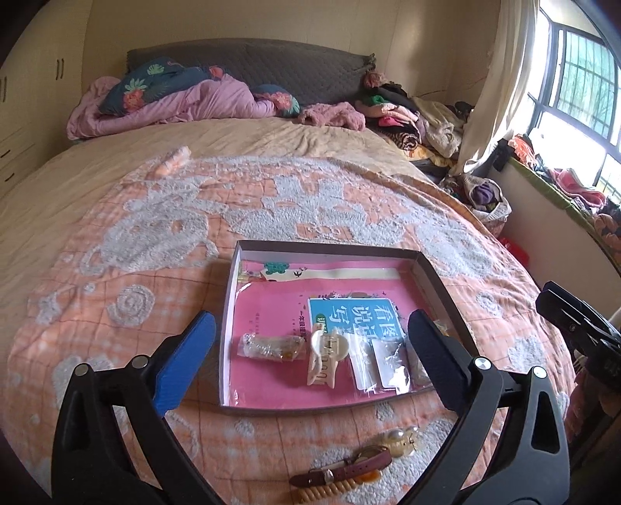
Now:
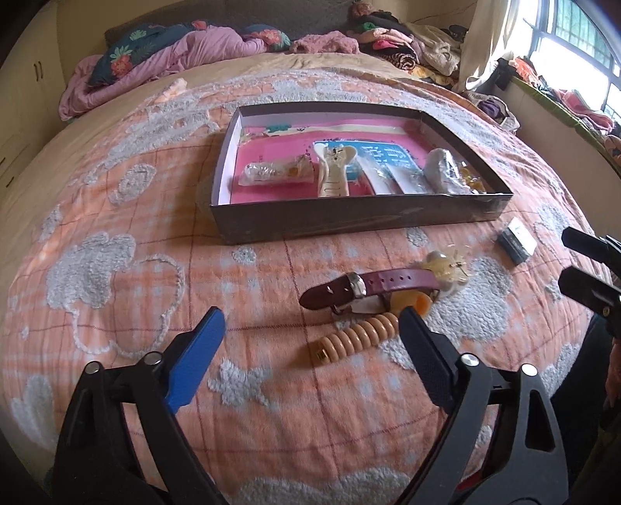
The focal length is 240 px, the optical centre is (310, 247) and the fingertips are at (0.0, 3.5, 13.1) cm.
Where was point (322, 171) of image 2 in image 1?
[314, 358]
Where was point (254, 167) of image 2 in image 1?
[253, 344]
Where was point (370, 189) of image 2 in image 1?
[353, 381]
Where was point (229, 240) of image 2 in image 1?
[232, 415]
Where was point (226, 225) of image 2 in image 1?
[230, 411]
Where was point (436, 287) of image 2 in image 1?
[388, 462]
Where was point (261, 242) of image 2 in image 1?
[258, 417]
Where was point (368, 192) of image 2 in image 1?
[350, 384]
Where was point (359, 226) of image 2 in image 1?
[338, 409]
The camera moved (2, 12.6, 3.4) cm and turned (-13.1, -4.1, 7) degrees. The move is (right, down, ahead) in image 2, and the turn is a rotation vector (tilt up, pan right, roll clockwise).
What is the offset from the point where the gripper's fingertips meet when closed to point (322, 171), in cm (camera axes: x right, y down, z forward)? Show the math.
In image 1: (314, 358)
Lens distortion: too large to triangulate
Depth ≈ 19.9 cm
Right of the camera ≈ 1.1 cm
Down from the camera ≈ -6.6 cm
Offset = (right, down, depth) - fingertips = (1.1, -6.6, 19.9) - (0.0, 3.5, 13.1) = (1.1, -10.1, 6.8) cm
Would closing now pinch that exact spot? no
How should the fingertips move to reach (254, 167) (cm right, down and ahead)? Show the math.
In image 1: (253, 344)
Lens distortion: too large to triangulate
Depth ≈ 21.4 cm
Right of the camera ≈ -5.3 cm
Down from the camera ≈ -7.6 cm
Offset = (right, down, depth) - fingertips = (-5.3, -7.6, 21.4) - (0.0, 3.5, 13.1) = (-5.3, -11.1, 8.3) cm
Would closing now pinch that exact spot? no
